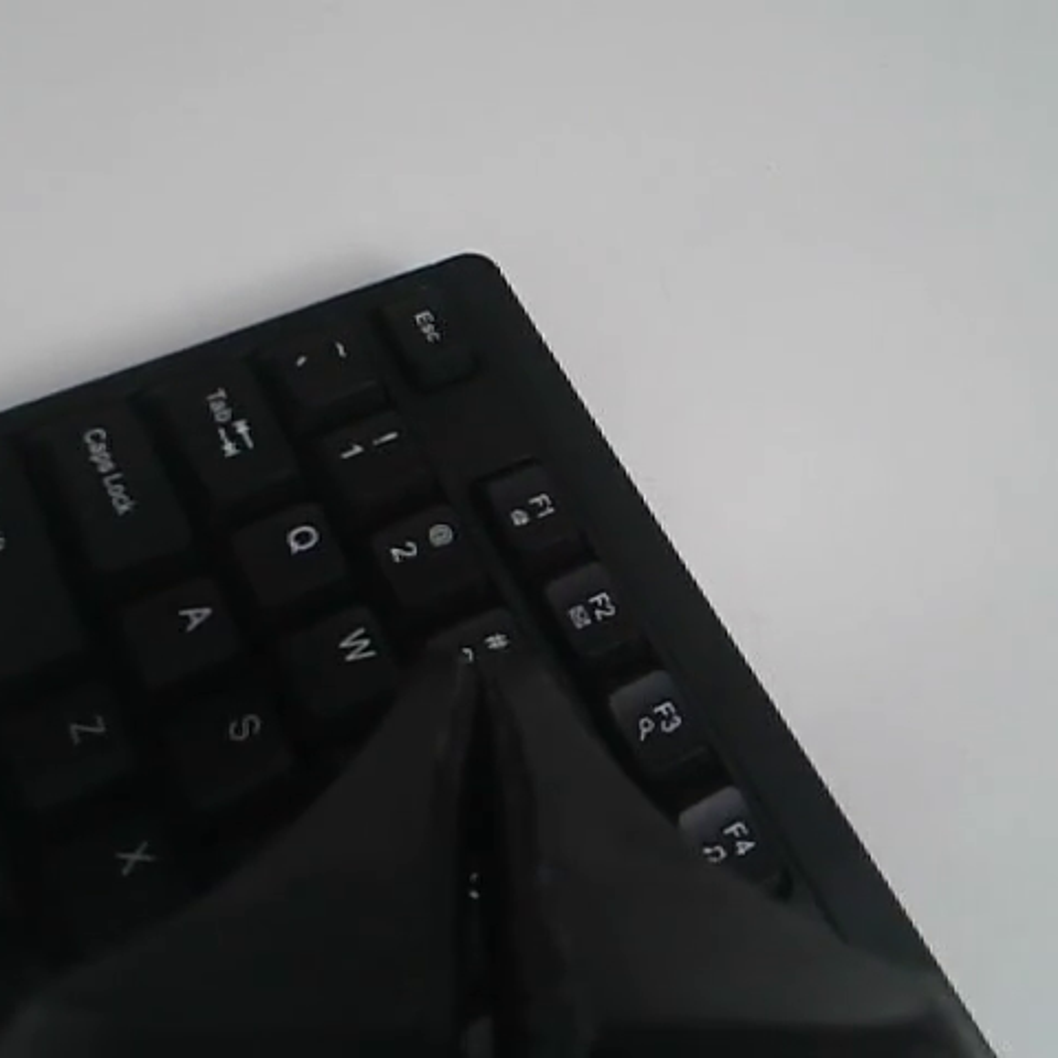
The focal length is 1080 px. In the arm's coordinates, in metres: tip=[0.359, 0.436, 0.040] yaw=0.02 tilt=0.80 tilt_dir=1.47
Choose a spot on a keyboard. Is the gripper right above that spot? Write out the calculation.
Keyboard: at (84, 633)
Spot straight below the gripper: (421, 846)
Gap right in the picture ≈ -0.052 m
Gap up in the picture ≈ 0.025 m
Picture right, in the arm's axes = (cos(yaw), sin(yaw)) = (cos(0.02), sin(0.02)) = (1.000, 0.020)
Picture up, in the arm's axes = (-sin(yaw), cos(yaw)) = (-0.020, 1.000)
Move = gap right · picture right + gap up · picture up = -0.052 · (1.000, 0.020) + 0.025 · (-0.020, 1.000) = (-0.052, 0.024) m
New position = tip + move = (0.359, 0.436) + (-0.052, 0.024) = (0.307, 0.460) m
Length of the move = √((-0.052)² + 0.024²) = 0.057 m
Lined up (within 0.02 m)? 0.057 ≥ 0.02, so no
